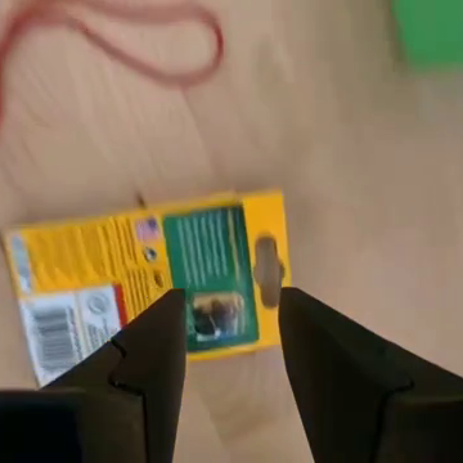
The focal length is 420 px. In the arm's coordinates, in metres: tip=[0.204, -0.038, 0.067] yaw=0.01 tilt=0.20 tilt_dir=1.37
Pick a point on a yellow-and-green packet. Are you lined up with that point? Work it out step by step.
Yellow-and-green packet: at (151, 283)
Where the gripper would land: (208, 249)
Offset right in the image ≈ -0.024 m
Offset up in the image ≈ -0.015 m
Image right, in the arm's axes = (cos(yaw), sin(yaw)) = (cos(0.01), sin(0.01)) = (1.000, 0.010)
Image up, in the arm's axes = (-sin(yaw), cos(yaw)) = (-0.010, 1.000)
Move = offset right · image right + offset up · image up = -0.024 · (1.000, 0.010) + (-0.015) · (-0.010, 1.000) = (-0.024, -0.015) m
New position = tip + move = (0.204, -0.038) + (-0.024, -0.015) = (0.180, -0.053) m
Distance to move = √((-0.024)² + (-0.015)²) = 0.028 m
Lined up (within 0.02 m)? 0.028 ≥ 0.02, so no
